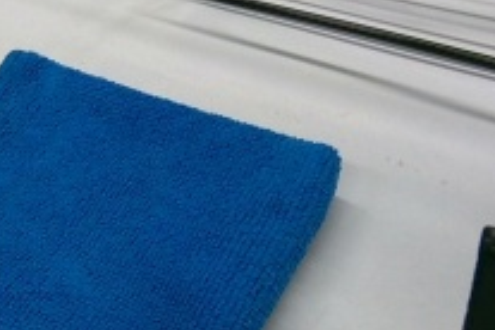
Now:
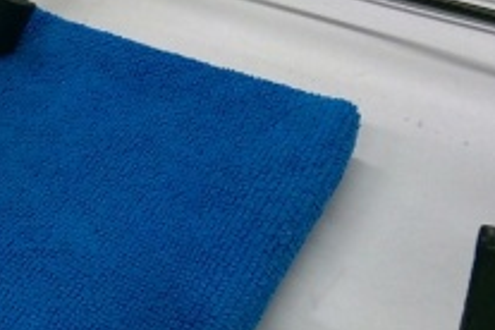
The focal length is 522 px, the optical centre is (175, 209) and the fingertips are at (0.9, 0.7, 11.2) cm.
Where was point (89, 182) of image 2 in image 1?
[84, 225]
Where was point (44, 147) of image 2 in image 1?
[41, 190]
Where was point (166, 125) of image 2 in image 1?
[157, 168]
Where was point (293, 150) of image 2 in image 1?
[277, 194]
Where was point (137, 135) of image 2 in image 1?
[129, 178]
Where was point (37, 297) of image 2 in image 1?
out of view
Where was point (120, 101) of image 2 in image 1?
[113, 145]
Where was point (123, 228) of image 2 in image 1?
[116, 271]
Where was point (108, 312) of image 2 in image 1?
out of view
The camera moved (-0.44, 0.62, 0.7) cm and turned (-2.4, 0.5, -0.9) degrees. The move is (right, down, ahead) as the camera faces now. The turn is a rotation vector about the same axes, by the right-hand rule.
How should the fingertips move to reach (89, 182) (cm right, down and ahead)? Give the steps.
Match in image 1: (84, 225)
Lens distortion: small
With the camera's turn undone = (84, 225) rotated by (2.4, -0.5, 0.9) degrees = (79, 202)
Shift in y = 202 - 182 = 20 px
Pixels from centre = 202 - 209 = -7 px
Depth = (focal length · move down - pixels from centre · move ahead) / shift = (522 · 0.62 - (-7) · 0.7) / 20 = (323.64 - (-4.9)) / 20 = 328.54 / 20 = 16.4 cm
Right of the camera = (x - centre x) · depth / focal length = (89 - 175) · 16.4 / 522 = -2.7 cm
Down from the camera = (y - centre y) · depth / focal length = (182 - 209) · 16.4 / 522 = -0.8 cm
Offset = (right, down, depth) - fingertips = (-2.7, -0.8, 16.4) - (0.9, 0.7, 11.2) = (-3.6, -1.5, 5.2) cm
Between the fingers? no
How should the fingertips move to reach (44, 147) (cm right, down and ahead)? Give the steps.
Match in image 1: (41, 190)
Lens distortion: small
With the camera's turn undone = (41, 190) rotated by (2.4, -0.5, 0.9) degrees = (36, 166)
Shift in y = 166 - 147 = 19 px
Pixels from centre = 166 - 209 = -43 px
Depth = (focal length · move down - pixels from centre · move ahead) / shift = (522 · 0.62 - (-43) · 0.7) / 19 = (323.64 - (-30.1)) / 19 = 353.74 / 19 = 18.6 cm
Right of the camera = (x - centre x) · depth / focal length = (44 - 175) · 18.6 / 522 = -4.7 cm
Down from the camera = (y - centre y) · depth / focal length = (147 - 209) · 18.6 / 522 = -2.2 cm
Offset = (right, down, depth) - fingertips = (-4.7, -2.2, 18.6) - (0.9, 0.7, 11.2) = (-5.6, -2.9, 7.4) cm
Between the fingers? no
